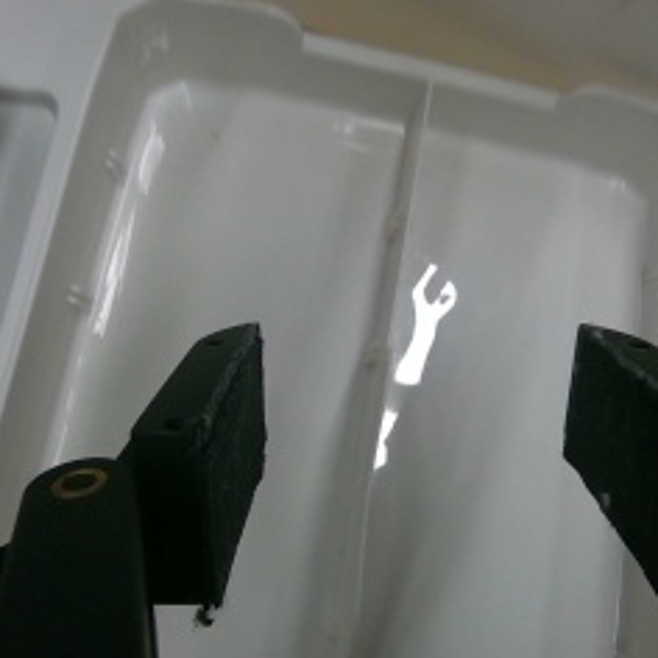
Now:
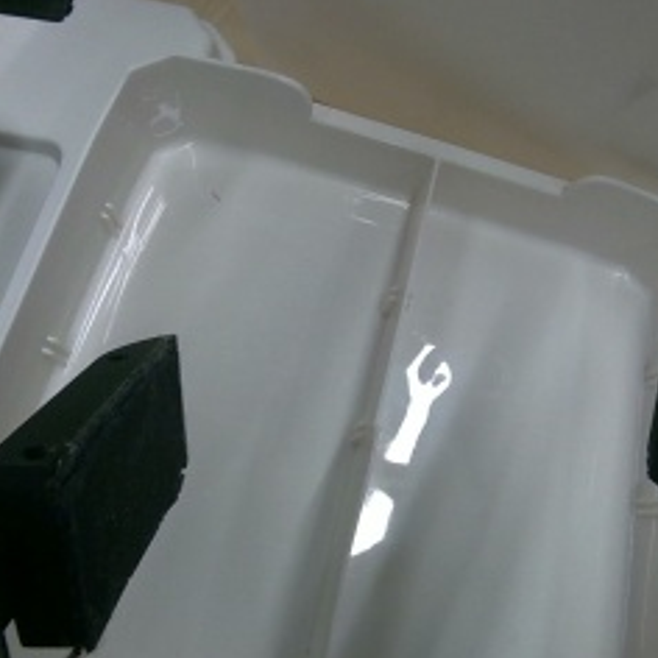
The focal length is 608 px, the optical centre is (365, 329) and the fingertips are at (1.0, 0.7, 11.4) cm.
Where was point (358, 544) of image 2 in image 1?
[380, 461]
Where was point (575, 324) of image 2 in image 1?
[573, 236]
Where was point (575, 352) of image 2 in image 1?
[574, 264]
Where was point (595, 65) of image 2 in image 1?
out of view
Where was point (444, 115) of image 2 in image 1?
[435, 34]
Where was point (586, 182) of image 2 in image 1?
[580, 95]
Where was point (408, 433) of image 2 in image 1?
[417, 352]
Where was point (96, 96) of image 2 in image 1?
[84, 41]
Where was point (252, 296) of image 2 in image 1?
[260, 232]
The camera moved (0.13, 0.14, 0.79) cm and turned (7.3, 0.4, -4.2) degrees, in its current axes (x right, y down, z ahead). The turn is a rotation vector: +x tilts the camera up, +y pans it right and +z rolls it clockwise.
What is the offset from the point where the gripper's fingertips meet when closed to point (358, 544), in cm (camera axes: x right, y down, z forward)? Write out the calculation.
Match in image 1: (380, 461)
Lens distortion: small
Corrected for the turn = (380, 461) rotated by (-7.3, -0.4, 4.2) degrees = (363, 545)
Shift in x = 363 - 358 = 5 px, too small to triangulate
Estimated depth: about 16.2 cm
Right of the camera = (x - centre x) * depth / focal length = (358 - 365) * 16.2 / 608 = -0.2 cm
Down from the camera = (y - centre y) * depth / focal length = (544 - 329) * 16.2 / 608 = 5.7 cm
Offset = (right, down, depth) - fingertips = (-0.2, 5.7, 16.2) - (1.0, 0.7, 11.4) = (-1.2, 5.0, 4.8) cm
If I closed now, would that point be between the fingertips? no
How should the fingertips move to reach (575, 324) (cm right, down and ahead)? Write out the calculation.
Match in image 1: (573, 236)
Lens distortion: small
Corrected for the turn = (573, 236) rotated by (-7.3, -0.4, 4.2) degrees = (570, 329)
Shift in x = 570 - 575 = -5 px, too small to triangulate
Estimated depth: about 19.0 cm
Right of the camera = (x - centre x) * depth / focal length = (575 - 365) * 19.0 / 608 = 6.6 cm
Down from the camera = (y - centre y) * depth / focal length = (324 - 329) * 19.0 / 608 = -0.2 cm
Offset = (right, down, depth) - fingertips = (6.6, -0.2, 19.0) - (1.0, 0.7, 11.4) = (5.6, -0.9, 7.6) cm
If I closed now, would that point be between the fingertips? no
